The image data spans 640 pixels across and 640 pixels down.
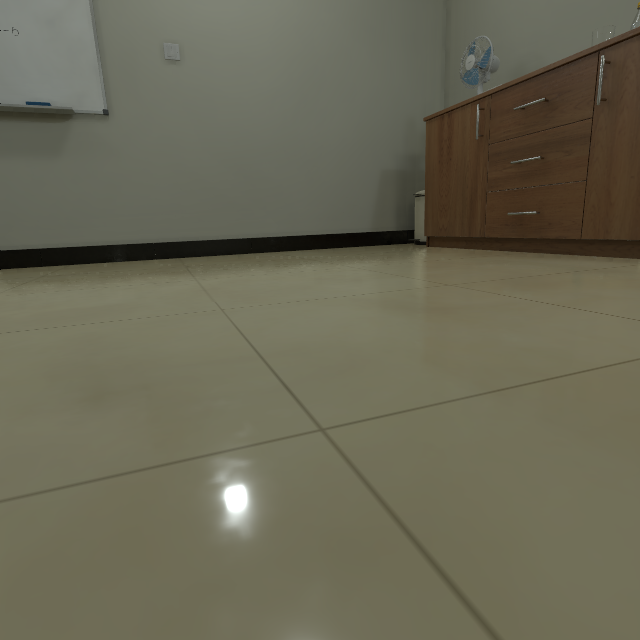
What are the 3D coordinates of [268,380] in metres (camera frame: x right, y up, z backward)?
(-0.060, -0.071, -0.488)

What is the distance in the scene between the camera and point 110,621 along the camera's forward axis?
194 millimetres

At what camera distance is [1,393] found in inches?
18.98

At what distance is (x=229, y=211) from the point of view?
2.732m

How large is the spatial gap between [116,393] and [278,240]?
2490mm

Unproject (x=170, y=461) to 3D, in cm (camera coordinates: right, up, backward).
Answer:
(-11.7, -11.1, -32.6)

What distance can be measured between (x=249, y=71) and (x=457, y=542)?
9.709 feet

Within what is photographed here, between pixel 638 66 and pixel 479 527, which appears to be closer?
pixel 479 527

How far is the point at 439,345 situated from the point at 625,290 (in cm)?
64.9

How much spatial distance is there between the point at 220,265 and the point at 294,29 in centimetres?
174.1

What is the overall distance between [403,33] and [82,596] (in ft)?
11.581

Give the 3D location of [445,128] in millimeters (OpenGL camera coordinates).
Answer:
(737, 1125, -2445)

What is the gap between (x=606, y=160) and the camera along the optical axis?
161.0cm

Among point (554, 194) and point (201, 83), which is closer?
point (554, 194)

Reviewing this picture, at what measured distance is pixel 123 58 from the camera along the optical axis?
2361 millimetres

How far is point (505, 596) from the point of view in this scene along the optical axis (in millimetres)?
198

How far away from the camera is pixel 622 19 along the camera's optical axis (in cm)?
193.6

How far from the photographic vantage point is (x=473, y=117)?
2.229m

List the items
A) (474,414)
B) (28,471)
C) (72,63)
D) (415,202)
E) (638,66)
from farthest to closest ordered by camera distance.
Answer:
(415,202)
(72,63)
(638,66)
(474,414)
(28,471)

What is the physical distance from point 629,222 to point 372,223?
5.822 feet

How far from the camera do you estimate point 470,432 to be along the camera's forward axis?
1.152ft

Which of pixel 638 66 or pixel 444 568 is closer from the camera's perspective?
pixel 444 568

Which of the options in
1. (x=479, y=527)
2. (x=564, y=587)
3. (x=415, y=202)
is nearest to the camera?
(x=564, y=587)
